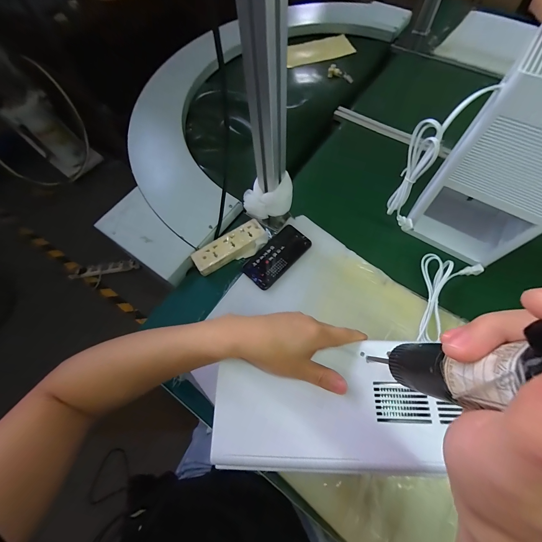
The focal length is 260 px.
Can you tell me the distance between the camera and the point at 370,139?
28.33 inches

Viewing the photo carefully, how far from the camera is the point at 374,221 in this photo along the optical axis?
30.32 inches

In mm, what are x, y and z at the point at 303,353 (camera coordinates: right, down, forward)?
(35, 88, 276)

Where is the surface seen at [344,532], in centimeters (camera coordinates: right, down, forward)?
(11.5, 40.7, 40.4)

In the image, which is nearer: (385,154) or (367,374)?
(367,374)

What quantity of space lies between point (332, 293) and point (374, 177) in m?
0.40

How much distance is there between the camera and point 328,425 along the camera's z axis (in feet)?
0.97

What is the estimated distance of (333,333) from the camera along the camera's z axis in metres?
0.29

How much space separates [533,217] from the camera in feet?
1.41

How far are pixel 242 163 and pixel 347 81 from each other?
0.46m

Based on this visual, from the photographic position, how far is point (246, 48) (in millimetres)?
295

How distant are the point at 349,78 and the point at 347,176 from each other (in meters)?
0.36

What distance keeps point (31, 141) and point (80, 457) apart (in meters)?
1.60

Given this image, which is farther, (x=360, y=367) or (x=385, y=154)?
(x=385, y=154)

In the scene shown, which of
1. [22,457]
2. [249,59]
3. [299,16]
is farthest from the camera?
[299,16]

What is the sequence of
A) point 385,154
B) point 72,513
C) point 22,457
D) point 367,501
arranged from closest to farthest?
point 22,457 < point 367,501 < point 72,513 < point 385,154

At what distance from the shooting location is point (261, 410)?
302 millimetres

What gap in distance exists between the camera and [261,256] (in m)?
0.57

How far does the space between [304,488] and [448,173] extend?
58.4cm

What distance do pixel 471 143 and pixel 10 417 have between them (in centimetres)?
68.8

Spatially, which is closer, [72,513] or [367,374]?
[367,374]

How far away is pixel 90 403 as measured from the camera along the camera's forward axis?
11.42 inches

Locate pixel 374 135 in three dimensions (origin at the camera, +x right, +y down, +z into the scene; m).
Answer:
(0.288, -0.375, 0.715)
